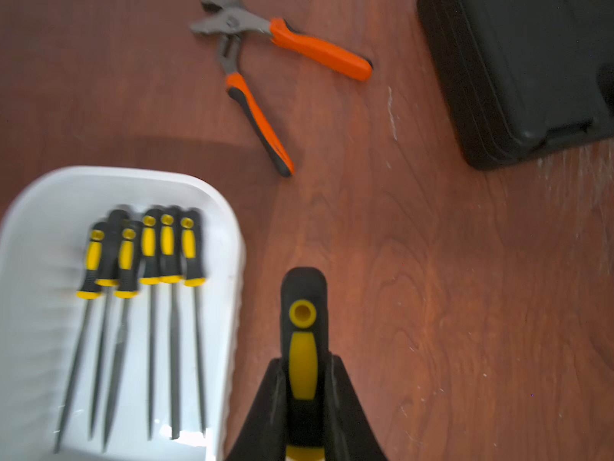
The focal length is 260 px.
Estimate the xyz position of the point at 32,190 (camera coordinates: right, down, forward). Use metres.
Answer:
(-0.190, -0.026, 0.179)

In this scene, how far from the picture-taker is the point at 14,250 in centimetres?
18.0

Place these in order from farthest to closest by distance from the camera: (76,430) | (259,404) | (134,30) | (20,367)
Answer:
1. (134,30)
2. (76,430)
3. (20,367)
4. (259,404)

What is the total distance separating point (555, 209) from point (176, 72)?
0.390 meters

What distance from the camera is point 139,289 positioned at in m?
0.229

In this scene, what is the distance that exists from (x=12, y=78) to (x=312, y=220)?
1.118ft

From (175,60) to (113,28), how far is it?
0.265 ft

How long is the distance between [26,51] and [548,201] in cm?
54.5

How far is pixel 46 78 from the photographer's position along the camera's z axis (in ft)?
0.876

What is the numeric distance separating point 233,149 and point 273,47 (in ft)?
0.364

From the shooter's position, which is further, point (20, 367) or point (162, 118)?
point (162, 118)

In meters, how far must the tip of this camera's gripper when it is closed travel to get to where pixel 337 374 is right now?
0.017

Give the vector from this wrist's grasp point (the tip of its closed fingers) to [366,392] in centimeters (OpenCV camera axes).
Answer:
(4.8, 7.5, 11.9)

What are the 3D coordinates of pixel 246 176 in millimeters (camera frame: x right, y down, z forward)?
(-58, -48, 246)

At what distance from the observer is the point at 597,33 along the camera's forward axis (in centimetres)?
19.1

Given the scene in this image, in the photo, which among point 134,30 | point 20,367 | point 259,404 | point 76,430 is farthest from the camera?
point 134,30

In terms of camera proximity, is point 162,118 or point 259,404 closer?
point 259,404

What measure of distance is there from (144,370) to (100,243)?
0.350 ft

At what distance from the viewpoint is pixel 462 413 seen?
21.2 cm

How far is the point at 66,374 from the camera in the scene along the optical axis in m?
0.218

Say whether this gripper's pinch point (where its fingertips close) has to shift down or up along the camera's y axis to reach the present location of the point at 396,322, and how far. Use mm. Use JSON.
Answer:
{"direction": "down", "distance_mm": 24}

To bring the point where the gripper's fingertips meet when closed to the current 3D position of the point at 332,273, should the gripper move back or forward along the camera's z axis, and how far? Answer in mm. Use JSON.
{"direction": "forward", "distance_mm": 135}

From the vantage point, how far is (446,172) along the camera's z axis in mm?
244

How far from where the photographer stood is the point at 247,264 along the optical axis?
234mm

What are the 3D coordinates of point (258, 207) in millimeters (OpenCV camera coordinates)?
(-45, -20, 241)

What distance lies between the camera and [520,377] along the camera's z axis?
216mm
